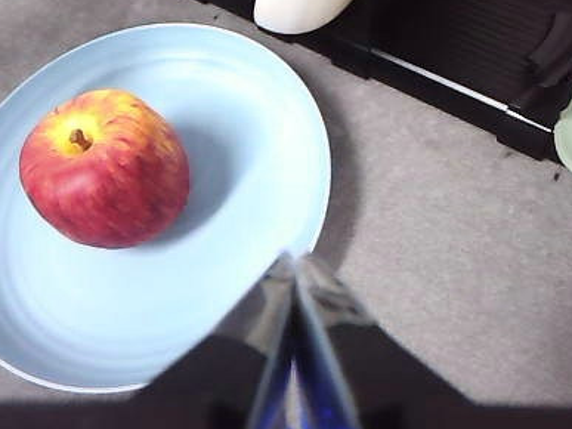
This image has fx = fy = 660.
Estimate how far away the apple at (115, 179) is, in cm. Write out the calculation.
Real span ~ 7.5 cm
Edges: (49, 113), (164, 228)
Apparent span = sqrt((164 - 49)**2 + (228 - 113)**2) = 163 px
Distance from the camera = focal length * real span / apparent span = 660 * 7.5 / 163 = 30.4 cm
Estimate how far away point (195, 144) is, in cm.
36.3
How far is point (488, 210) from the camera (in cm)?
31.8
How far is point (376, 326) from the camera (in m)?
0.101
